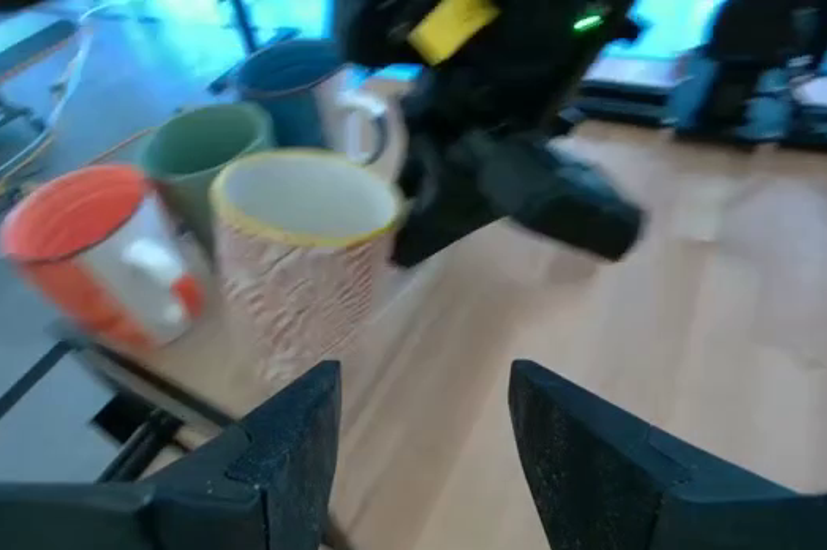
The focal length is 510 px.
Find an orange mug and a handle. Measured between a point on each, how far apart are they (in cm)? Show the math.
Orange mug: pixel (60, 220), depth ≈ 32.1 cm
Handle: pixel (147, 258), depth ≈ 28.6 cm
Gap across the image ≈ 7.6 cm
Depth gap = 32.1 - 28.6 = 3.5 cm
Distance = sqrt(gap across the image^2 + depth gap^2) = sqrt(7.6^2 + 3.5^2) = 8.4 cm
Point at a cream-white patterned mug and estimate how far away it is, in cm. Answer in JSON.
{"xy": [324, 255], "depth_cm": 20.3}
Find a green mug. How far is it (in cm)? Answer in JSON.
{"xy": [215, 133], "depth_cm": 37.3}
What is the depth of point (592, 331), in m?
0.485
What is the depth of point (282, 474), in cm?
6.3
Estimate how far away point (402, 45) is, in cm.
19.3
